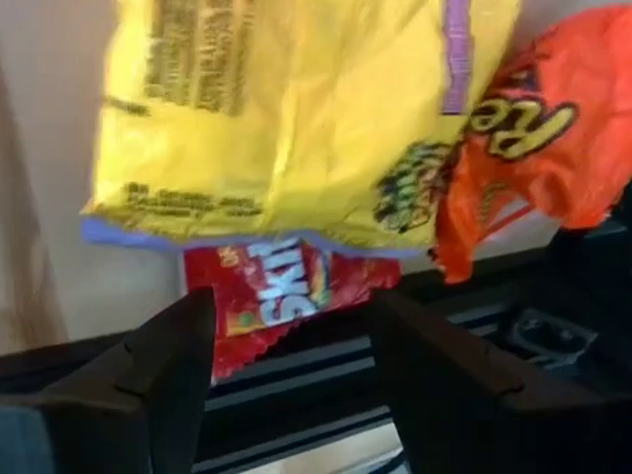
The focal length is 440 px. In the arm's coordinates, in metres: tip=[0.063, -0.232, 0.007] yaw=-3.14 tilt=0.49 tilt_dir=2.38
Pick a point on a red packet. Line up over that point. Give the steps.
Red packet: at (288, 297)
Where the gripper would land: (285, 290)
Offset right in the image ~ 0.001 m
Offset up in the image ~ -0.002 m
Image right, in the arm's axes = (cos(yaw), sin(yaw)) = (cos(-3.14), sin(-3.14)) = (-1.000, -0.002)
Image up, in the arm's axes = (-sin(yaw), cos(yaw)) = (0.002, -1.000)
Move = offset right * image right + offset up * image up = 0.001 * (-1.000, -0.002) + (-0.002) * (0.002, -1.000) = (-0.001, 0.002) m
Goal = tip + move = (0.063, -0.232) + (-0.001, 0.002) = (0.062, -0.230) m
Length of the move = sqrt((-0.001)**2 + 0.002**2) = 0.002 m
Lined up to begin with (within 0.02 m)? 0.002 < 0.02, so yes
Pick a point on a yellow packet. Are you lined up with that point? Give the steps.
Yellow packet: at (282, 109)
Where the gripper would land: (285, 290)
Offset right in the image ~ -0.006 m
Offset up in the image ~ 0.053 m
Image right, in the arm's axes = (cos(yaw), sin(yaw)) = (cos(-3.14), sin(-3.14)) = (-1.000, -0.002)
Image up, in the arm's axes = (-sin(yaw), cos(yaw)) = (0.002, -1.000)
Move = offset right * image right + offset up * image up = -0.006 * (-1.000, -0.002) + 0.053 * (0.002, -1.000) = (0.006, -0.053) m
Goal = tip + move = (0.063, -0.232) + (0.006, -0.053) = (0.069, -0.285) m
Length of the move = sqrt(0.006**2 + (-0.053)**2) = 0.053 m
Lined up (within 0.02 m)? 0.053 >= 0.02, so no
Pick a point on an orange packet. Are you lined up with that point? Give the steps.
Orange packet: at (546, 129)
Where the gripper would land: (285, 290)
Offset right in the image ~ 0.052 m
Offset up in the image ~ 0.044 m
Image right, in the arm's axes = (cos(yaw), sin(yaw)) = (cos(-3.14), sin(-3.14)) = (-1.000, -0.002)
Image up, in the arm's axes = (-sin(yaw), cos(yaw)) = (0.002, -1.000)
Move = offset right * image right + offset up * image up = 0.052 * (-1.000, -0.002) + 0.044 * (0.002, -1.000) = (-0.052, -0.044) m
Goal = tip + move = (0.063, -0.232) + (-0.052, -0.044) = (0.011, -0.276) m
Length of the move = sqrt((-0.052)**2 + (-0.044)**2) = 0.068 m
Lined up (within 0.02 m)? 0.068 >= 0.02, so no
